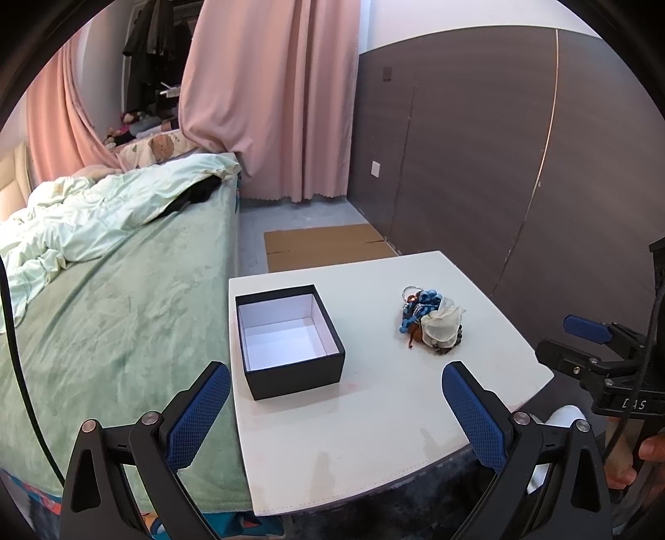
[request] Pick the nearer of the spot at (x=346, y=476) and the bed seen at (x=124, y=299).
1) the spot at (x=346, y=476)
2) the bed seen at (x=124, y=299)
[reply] 1)
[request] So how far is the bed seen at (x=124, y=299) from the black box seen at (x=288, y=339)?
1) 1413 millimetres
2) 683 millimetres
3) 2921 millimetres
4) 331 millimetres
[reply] 4)
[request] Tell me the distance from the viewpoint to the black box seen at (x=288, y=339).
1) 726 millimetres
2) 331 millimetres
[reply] 2)
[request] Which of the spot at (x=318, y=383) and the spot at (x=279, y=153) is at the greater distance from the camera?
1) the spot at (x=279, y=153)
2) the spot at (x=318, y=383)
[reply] 1)
